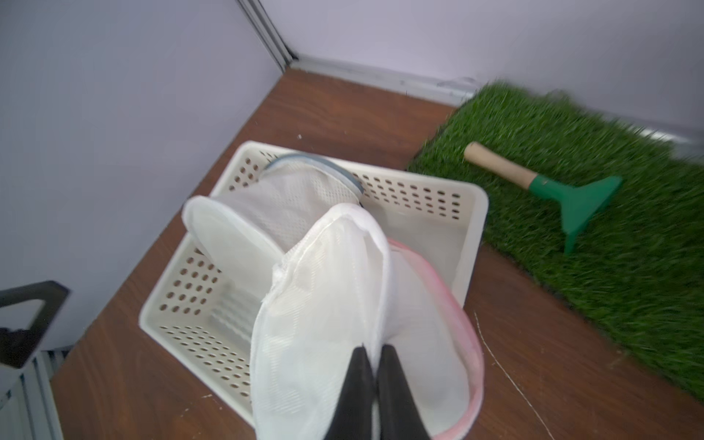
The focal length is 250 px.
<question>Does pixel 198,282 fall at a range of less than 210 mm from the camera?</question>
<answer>No</answer>
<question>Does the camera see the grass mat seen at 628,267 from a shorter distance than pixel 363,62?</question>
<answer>Yes</answer>
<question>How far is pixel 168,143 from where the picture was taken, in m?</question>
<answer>0.476 m</answer>
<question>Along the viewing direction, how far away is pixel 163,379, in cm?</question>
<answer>34.9 cm</answer>
